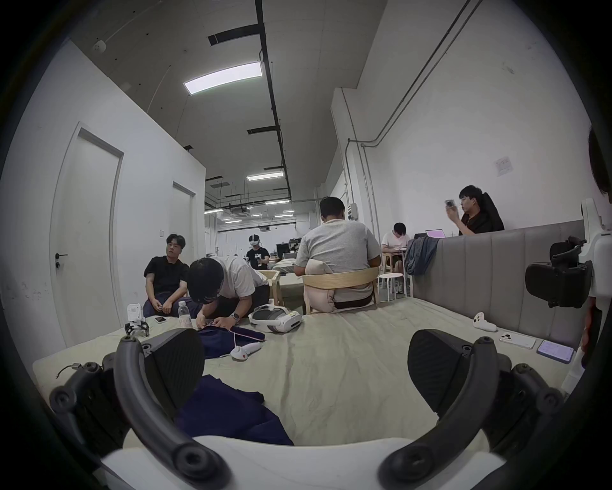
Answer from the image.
Please report how much more distance separates the camera from the spot at (202, 191) than from the spot at (321, 278). ~2.55 metres
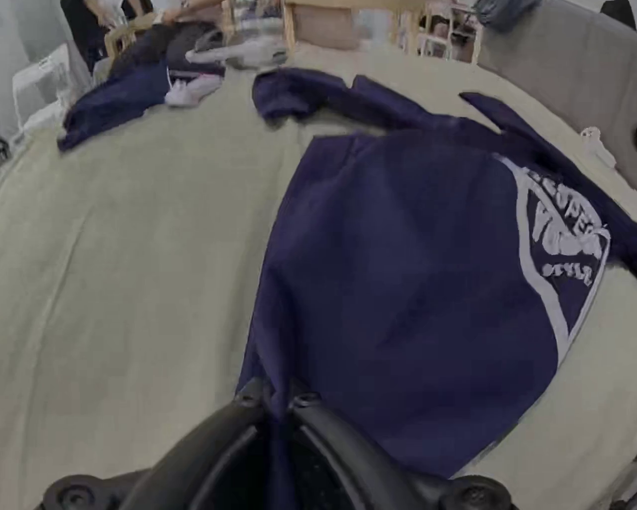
Please report how much more distance separates the camera from the spot at (70, 215) than from the spot at (173, 253). ~0.04 metres
